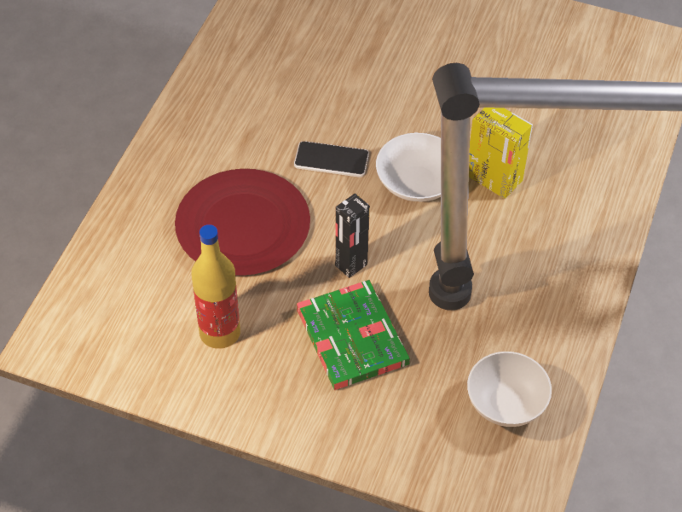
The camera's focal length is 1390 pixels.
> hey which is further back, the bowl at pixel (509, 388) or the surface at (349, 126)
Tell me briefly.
That would be the surface at (349, 126).
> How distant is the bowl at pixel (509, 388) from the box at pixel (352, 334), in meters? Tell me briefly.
Looks like 0.3 m.
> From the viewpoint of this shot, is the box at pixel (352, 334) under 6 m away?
Yep
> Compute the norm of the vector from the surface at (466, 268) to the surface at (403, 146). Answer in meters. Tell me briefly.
About 0.4 m.
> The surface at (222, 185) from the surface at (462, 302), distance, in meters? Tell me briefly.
Around 0.5 m, point to point.
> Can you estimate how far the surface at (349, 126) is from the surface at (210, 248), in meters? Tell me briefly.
roughly 0.6 m
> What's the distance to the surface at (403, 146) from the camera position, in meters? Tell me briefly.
I'd say 2.8 m.
